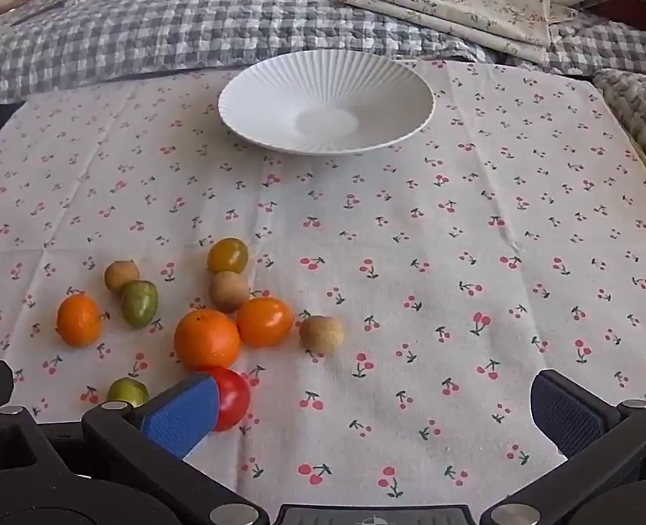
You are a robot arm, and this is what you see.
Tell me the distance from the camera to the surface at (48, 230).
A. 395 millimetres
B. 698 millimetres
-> A
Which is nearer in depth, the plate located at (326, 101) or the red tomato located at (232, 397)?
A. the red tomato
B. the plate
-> A
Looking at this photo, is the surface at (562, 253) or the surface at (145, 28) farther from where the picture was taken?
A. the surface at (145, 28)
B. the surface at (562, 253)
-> A
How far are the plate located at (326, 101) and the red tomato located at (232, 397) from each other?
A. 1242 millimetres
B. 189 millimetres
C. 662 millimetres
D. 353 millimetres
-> D
